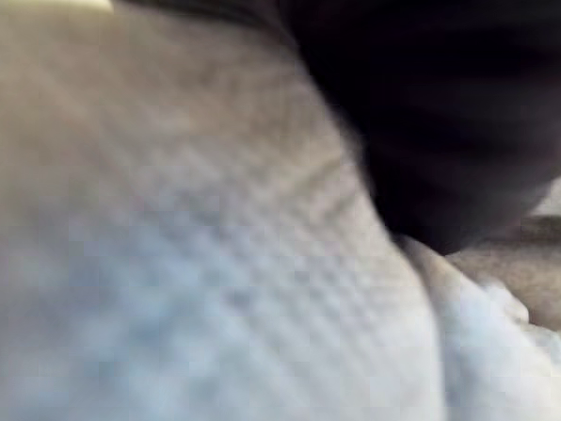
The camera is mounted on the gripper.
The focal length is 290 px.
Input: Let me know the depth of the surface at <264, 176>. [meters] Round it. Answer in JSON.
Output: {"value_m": 0.07}
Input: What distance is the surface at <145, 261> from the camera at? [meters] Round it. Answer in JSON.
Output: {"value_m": 0.06}
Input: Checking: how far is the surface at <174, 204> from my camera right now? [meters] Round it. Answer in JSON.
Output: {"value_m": 0.06}
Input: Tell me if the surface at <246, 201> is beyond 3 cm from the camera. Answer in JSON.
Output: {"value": true}
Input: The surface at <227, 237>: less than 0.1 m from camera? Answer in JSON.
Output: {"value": true}
